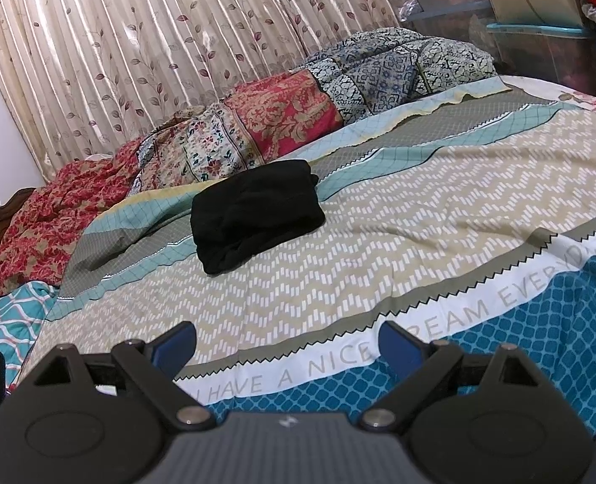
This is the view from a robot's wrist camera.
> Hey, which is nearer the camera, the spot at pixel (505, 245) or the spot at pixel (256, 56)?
the spot at pixel (505, 245)
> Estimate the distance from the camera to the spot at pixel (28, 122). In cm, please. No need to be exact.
105 centimeters
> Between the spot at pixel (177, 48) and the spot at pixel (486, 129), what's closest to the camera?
the spot at pixel (486, 129)
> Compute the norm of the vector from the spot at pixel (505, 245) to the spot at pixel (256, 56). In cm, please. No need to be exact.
126 centimeters
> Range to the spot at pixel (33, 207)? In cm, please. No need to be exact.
89 centimeters
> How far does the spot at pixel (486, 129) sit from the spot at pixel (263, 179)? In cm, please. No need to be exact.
39 centimeters
